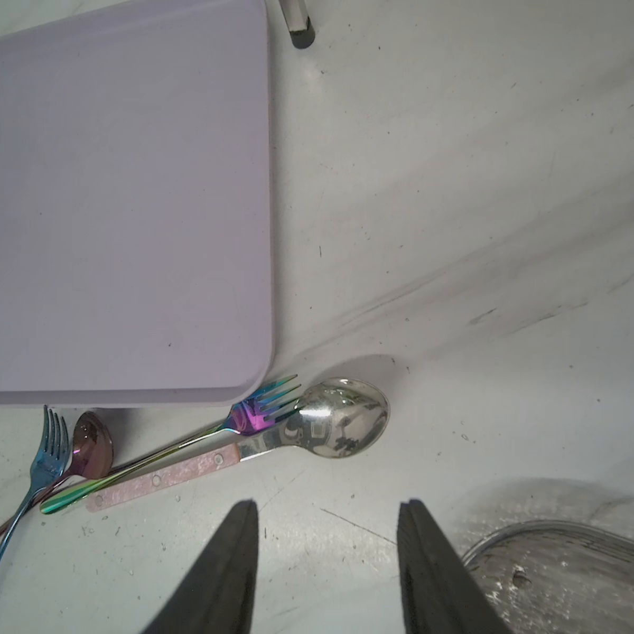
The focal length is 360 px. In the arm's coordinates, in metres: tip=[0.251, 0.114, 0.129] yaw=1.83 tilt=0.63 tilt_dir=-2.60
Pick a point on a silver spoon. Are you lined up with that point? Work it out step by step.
Silver spoon: pixel (341, 417)
Spot straight below the gripper: (368, 448)
Error right in the image ≈ -0.014 m
Error up in the image ≈ 0.015 m
Image right, in the arm's axes = (cos(yaw), sin(yaw)) = (cos(1.83), sin(1.83)) = (-0.256, 0.967)
Image up, in the arm's axes = (-sin(yaw), cos(yaw)) = (-0.967, -0.256)
Move = error right * image right + error up * image up = -0.014 * (-0.256, 0.967) + 0.015 * (-0.967, -0.256) = (-0.011, -0.017) m
Goal = tip + move = (0.251, 0.114) + (-0.011, -0.017) = (0.240, 0.097) m
Length of the move = sqrt((-0.011)^2 + (-0.017)^2) = 0.02025 m
Lined up (within 0.02 m)? 0.02025 >= 0.02, so no
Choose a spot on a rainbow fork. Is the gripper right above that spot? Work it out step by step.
Rainbow fork: pixel (252, 412)
Spot straight below the gripper: (368, 448)
Error right in the image ≈ -0.073 m
Error up in the image ≈ 0.013 m
Image right, in the arm's axes = (cos(yaw), sin(yaw)) = (cos(1.83), sin(1.83)) = (-0.256, 0.967)
Image up, in the arm's axes = (-sin(yaw), cos(yaw)) = (-0.967, -0.256)
Move = error right * image right + error up * image up = -0.073 * (-0.256, 0.967) + 0.013 * (-0.967, -0.256) = (0.006, -0.074) m
Goal = tip + move = (0.251, 0.114) + (0.006, -0.074) = (0.257, 0.040) m
Length of the move = sqrt(0.006^2 + (-0.074)^2) = 0.074 m
Lined up (within 0.02 m)? 0.074 >= 0.02, so no
